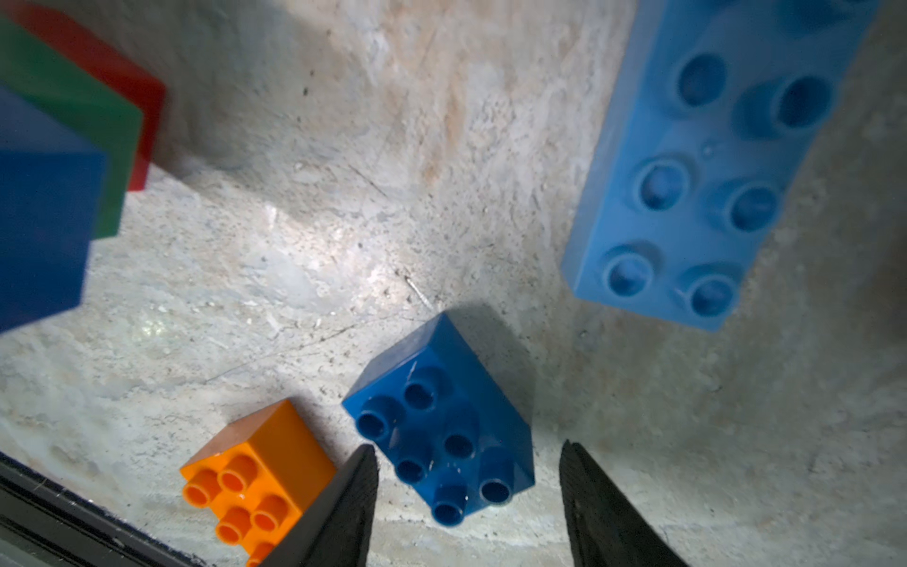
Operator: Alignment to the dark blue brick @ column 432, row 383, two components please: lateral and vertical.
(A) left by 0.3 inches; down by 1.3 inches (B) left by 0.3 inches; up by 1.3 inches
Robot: B
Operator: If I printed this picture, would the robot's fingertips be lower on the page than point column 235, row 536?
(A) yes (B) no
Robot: B
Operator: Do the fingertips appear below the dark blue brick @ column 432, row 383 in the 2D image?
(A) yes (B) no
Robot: A
